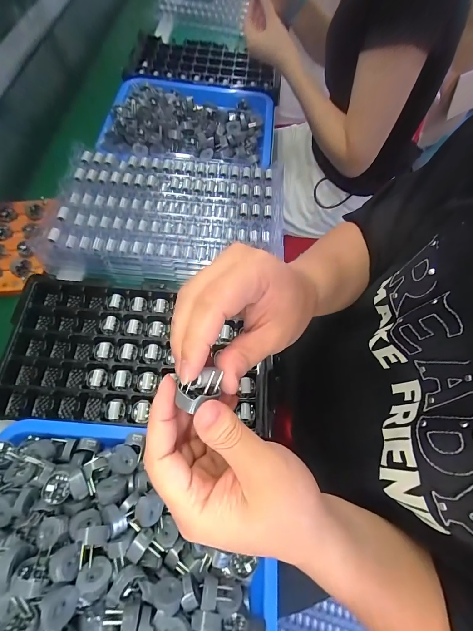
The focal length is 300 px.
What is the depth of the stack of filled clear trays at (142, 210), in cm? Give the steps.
Opposite edges: (41, 223), (281, 237)
Physical size: about 39.7 cm
Size in the image = sqrt((281 - 41)^2 + (237 - 223)^2) = 240 px
Distance from the camera = focal length * physical size / size in the image = 300 * 39.7 / 240 = 49.6 cm
